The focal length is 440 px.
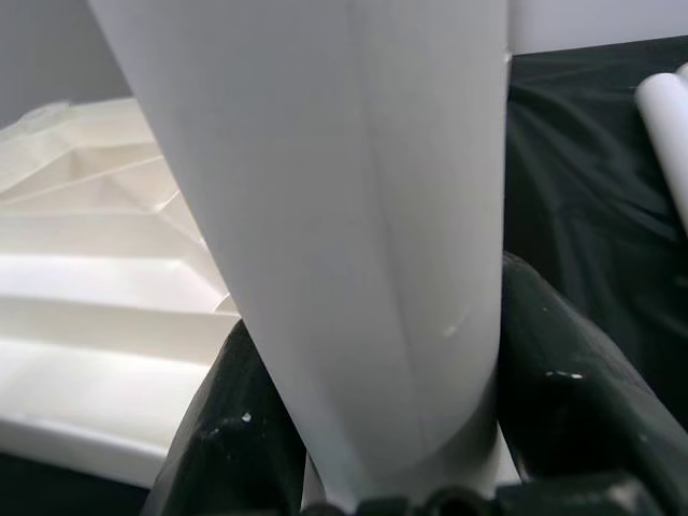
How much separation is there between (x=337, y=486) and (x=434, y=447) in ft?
0.06

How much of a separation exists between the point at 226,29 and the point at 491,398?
0.191 ft

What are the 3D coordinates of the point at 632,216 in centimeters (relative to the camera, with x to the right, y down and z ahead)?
(17.5, -2.2, 26.4)

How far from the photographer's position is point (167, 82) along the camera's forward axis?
5.0 cm

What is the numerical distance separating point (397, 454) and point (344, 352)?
0.02m

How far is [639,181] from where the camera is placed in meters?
0.31

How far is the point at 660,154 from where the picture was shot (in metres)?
0.33

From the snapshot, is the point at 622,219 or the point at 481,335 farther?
the point at 622,219

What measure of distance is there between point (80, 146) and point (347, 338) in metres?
0.33

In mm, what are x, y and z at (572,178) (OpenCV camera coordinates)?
(162, -53, 309)

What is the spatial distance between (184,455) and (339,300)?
0.03 meters

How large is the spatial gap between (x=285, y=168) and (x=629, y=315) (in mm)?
188

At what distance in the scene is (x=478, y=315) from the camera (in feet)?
0.18

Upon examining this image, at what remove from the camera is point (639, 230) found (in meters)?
0.25

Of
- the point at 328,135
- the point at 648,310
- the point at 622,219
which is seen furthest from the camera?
the point at 622,219

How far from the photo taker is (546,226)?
0.25 m

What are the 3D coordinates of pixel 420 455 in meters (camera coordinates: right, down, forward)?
(0.011, 0.029, 0.062)

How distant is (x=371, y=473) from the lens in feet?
0.21

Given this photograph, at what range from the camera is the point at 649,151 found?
0.35 metres

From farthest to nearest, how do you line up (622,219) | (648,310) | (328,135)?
(622,219)
(648,310)
(328,135)

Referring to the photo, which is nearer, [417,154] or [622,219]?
[417,154]

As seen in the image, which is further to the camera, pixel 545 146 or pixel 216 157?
pixel 545 146

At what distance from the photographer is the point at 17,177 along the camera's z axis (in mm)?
267
